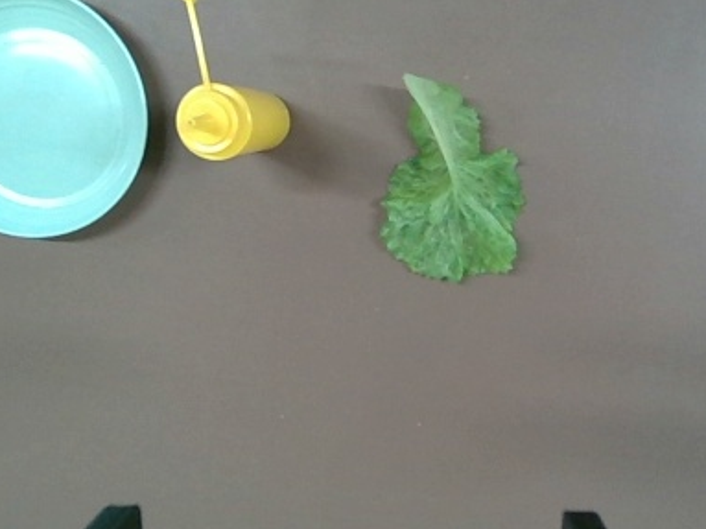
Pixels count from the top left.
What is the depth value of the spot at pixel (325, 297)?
61.0 centimetres.

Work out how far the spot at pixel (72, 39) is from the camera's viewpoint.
58.4 centimetres.

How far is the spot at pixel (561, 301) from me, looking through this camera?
59.0 centimetres.

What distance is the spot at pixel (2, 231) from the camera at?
60.3 centimetres.

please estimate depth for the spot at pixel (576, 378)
60.1 centimetres.

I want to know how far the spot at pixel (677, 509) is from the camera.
61.3 centimetres.

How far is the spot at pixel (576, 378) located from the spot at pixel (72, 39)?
49.9 centimetres.

